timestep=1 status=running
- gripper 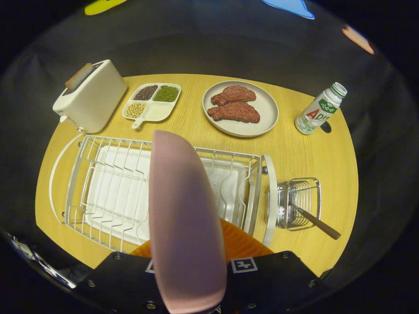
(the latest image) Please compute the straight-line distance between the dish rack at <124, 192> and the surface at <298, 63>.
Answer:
67.0 centimeters.
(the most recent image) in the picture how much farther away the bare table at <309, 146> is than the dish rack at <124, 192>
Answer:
5.3 centimeters.
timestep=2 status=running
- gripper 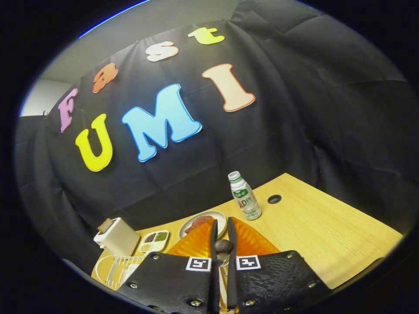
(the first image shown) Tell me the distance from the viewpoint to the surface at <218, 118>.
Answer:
35.5 centimeters.
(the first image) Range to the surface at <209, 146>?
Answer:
33.8 centimeters.
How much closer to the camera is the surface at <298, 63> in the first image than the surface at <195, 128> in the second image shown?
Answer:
27.3 centimeters.
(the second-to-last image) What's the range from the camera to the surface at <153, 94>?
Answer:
38.8 centimeters.
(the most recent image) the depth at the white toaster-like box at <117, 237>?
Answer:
41.0 centimeters.
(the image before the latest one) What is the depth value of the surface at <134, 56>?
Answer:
38.0 centimeters.
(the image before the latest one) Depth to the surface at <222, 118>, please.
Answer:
36.0 centimeters.
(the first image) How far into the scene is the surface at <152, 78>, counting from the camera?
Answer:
44.5 centimeters.
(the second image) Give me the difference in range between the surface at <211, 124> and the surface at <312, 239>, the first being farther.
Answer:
40.6 centimeters.
